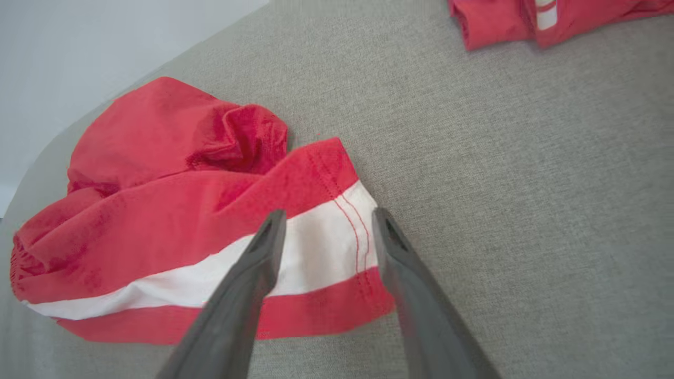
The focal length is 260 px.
In this picture, how far from the camera is the spot at column 270, row 160? Measure in centimeters. Answer in JSON. -> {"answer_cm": 18.9}
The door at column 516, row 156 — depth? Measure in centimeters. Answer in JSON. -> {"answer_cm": null}
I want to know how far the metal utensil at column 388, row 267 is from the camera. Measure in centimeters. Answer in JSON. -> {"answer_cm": null}
Can you see whether the spot at column 135, row 269 or the spot at column 617, row 177 is farther from the camera? Answer in JSON. -> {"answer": "spot at column 135, row 269"}
